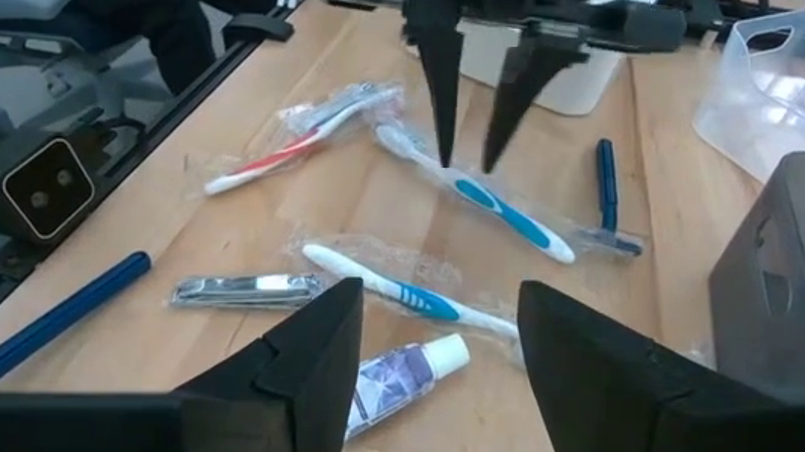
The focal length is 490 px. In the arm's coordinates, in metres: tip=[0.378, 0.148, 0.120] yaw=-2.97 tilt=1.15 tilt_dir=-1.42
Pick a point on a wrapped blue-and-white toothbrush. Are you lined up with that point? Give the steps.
Wrapped blue-and-white toothbrush: at (477, 198)
Going straight down, the gripper lands: below the image
Gap right in the image: about 0.044 m
Gap up in the image: about 0.169 m
Image right, in the arm's axes = (cos(yaw), sin(yaw)) = (cos(-2.97), sin(-2.97)) = (-0.985, -0.171)
Image up, in the arm's axes = (-sin(yaw), cos(yaw)) = (0.171, -0.985)
Move = gap right * image right + gap up * image up = 0.044 * (-0.985, -0.171) + 0.169 * (0.171, -0.985) = (-0.014, -0.174) m
Goal = tip + move = (0.378, 0.148) + (-0.014, -0.174) = (0.364, -0.026) m
Distance to move = sqrt((-0.014)^2 + (-0.174)^2) = 0.175 m
Lined up (within 0.02 m)? 0.175 >= 0.02, so no
